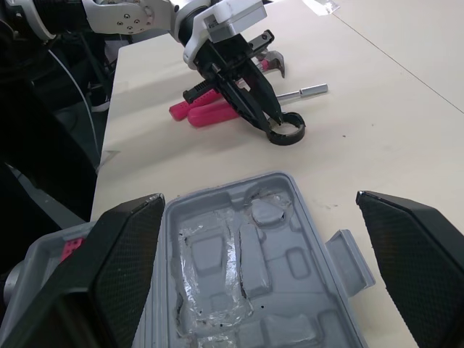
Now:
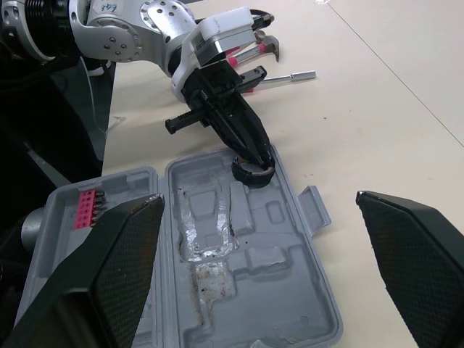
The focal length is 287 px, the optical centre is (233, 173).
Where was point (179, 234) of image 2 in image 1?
[177, 297]
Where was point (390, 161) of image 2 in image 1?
[438, 189]
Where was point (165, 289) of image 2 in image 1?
out of view
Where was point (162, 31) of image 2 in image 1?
moved
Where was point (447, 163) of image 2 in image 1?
out of view
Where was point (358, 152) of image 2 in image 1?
[395, 179]
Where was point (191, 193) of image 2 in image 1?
[194, 239]
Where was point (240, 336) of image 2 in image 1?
out of view
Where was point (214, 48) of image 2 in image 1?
moved
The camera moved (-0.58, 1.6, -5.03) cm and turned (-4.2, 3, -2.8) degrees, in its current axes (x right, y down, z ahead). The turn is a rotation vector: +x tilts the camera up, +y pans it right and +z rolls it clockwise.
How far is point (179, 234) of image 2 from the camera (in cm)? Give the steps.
In image 1: (177, 297)
Lens distortion: small
With the camera's turn undone = (177, 297) rotated by (4.2, -3, 2.8) degrees = (158, 271)
Parallax in y = 271 - 234 = 37 px
Pixels from centre = 271 - 173 = 98 px
Depth = (focal length · move down - pixels from centre · move ahead) / parallax = (287 · 1.6 - 98 · (-5.03)) / 37 = (459.2 - (-492.94)) / 37 = 952.14 / 37 = 25.7 cm
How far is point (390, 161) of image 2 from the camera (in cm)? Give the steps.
In image 1: (438, 189)
Lens distortion: small
With the camera's turn undone = (438, 189) rotated by (4.2, -3, 2.8) degrees = (415, 177)
Parallax in x = 415 - 390 = 25 px
Pixels from centre = 415 - 233 = 182 px
Depth = (focal length · move right - pixels from centre · move ahead) / parallax = (287 · (-0.58) - 182 · (-5.03)) / 25 = (-166.46 - (-915.46)) / 25 = 749 / 25 = 30.0 cm
